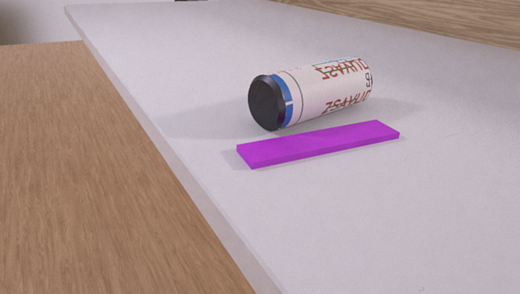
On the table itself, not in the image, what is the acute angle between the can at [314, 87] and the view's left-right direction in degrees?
About 39 deg.
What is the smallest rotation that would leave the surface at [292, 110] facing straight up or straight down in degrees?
About 90 deg.
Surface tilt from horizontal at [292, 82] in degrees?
About 36 deg.
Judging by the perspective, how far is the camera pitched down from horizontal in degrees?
About 28 deg.
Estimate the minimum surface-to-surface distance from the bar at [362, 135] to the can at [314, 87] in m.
About 0.011 metres.
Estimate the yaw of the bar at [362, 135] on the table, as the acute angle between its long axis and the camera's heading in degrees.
About 65 deg.
